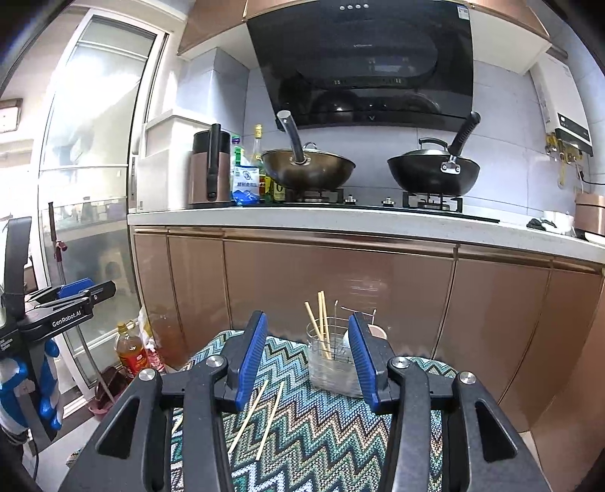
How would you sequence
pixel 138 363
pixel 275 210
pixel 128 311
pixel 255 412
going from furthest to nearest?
1. pixel 128 311
2. pixel 138 363
3. pixel 275 210
4. pixel 255 412

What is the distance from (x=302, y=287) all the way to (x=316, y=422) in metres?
0.310

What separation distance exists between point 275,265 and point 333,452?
42.5cm

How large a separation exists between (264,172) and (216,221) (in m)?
0.414

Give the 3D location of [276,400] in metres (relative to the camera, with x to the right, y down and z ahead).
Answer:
(-0.060, 0.270, 0.381)

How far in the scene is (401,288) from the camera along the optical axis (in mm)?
474

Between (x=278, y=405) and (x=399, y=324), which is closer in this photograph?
(x=278, y=405)

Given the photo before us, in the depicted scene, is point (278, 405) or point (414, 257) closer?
point (278, 405)

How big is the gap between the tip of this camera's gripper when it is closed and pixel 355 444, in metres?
0.314

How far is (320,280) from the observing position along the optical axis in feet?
1.746

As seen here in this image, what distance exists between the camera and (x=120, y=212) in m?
0.867

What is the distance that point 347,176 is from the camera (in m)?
0.752

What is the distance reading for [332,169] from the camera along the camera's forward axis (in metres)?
0.691

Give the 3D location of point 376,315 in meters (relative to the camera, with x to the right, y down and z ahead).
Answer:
(0.156, 0.130, 0.507)

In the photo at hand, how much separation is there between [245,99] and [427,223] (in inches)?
47.83

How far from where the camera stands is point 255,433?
30.1 cm

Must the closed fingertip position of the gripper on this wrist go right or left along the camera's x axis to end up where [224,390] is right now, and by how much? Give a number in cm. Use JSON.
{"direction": "left", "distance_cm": 3.0}

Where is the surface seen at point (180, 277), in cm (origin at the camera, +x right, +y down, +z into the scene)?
(-43.2, 6.8, 70.7)

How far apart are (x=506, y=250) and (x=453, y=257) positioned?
0.137 m

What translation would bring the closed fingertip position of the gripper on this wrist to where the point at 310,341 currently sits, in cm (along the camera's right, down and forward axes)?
(0.4, 12.4, 30.0)

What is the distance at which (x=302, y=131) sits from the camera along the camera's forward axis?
1.026 m

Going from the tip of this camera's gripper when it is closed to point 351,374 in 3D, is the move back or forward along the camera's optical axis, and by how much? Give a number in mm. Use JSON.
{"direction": "forward", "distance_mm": 249}

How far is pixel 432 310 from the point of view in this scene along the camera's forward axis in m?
0.460

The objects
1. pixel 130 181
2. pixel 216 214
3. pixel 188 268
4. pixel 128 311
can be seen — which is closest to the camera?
pixel 216 214

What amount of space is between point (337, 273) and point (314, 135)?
0.797m

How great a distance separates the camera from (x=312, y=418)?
34.3cm

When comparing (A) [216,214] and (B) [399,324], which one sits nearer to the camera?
(B) [399,324]
